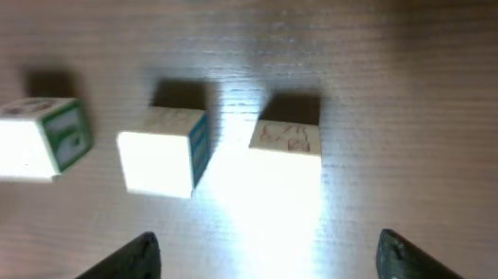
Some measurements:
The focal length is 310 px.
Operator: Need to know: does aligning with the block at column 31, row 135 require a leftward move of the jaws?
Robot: yep
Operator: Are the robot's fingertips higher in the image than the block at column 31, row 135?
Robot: nope
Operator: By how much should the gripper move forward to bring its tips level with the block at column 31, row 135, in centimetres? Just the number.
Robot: 5
